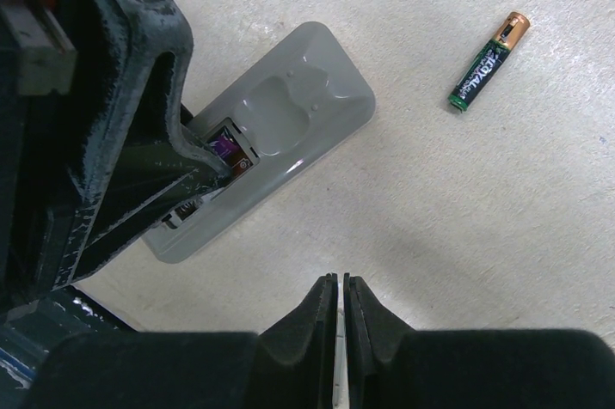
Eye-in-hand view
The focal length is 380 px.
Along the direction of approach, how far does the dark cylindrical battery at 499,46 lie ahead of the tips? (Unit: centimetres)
~7.2 cm.
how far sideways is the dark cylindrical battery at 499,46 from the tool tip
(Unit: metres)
0.065 m to the right.
